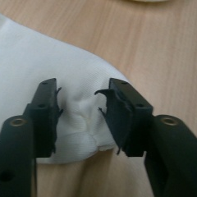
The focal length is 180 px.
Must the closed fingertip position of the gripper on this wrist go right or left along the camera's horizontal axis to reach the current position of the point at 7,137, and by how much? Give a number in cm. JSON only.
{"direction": "left", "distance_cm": 2.3}

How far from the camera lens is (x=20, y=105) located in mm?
97

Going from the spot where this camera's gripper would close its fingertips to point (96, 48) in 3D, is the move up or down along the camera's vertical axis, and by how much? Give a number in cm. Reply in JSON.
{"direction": "up", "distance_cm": 4.3}

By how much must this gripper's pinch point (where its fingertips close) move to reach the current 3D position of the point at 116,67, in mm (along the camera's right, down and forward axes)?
(20, -29, 10)

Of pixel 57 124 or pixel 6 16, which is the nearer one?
pixel 57 124

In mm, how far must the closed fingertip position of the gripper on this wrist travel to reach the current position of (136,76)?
41

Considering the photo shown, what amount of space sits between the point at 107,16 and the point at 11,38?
7.4 centimetres

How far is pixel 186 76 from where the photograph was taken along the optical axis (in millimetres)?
129

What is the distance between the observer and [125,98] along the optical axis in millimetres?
83

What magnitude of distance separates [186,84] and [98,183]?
8.5cm

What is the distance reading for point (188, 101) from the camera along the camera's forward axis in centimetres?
12.3

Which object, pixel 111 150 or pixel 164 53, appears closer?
pixel 111 150

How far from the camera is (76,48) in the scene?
11.9 centimetres

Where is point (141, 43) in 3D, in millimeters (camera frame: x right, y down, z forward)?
(30, -40, 134)

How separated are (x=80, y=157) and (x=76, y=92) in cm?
3.6

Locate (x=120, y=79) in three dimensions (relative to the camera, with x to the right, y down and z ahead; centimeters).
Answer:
(1.2, -1.1, 10.6)

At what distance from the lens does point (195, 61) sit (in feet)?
0.441

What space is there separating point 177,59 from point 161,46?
14mm

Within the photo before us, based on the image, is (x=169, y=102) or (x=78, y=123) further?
(x=169, y=102)

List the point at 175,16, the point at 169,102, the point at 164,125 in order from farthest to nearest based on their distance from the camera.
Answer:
the point at 175,16 → the point at 169,102 → the point at 164,125

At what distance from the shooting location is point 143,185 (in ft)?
0.330

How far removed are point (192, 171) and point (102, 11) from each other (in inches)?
4.92

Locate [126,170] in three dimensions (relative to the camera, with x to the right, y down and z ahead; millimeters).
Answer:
(15, 40, 102)

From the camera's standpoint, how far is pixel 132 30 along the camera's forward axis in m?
0.137

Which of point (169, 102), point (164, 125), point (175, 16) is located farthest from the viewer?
point (175, 16)

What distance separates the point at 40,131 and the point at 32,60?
0.056 meters

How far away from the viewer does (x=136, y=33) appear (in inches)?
5.37
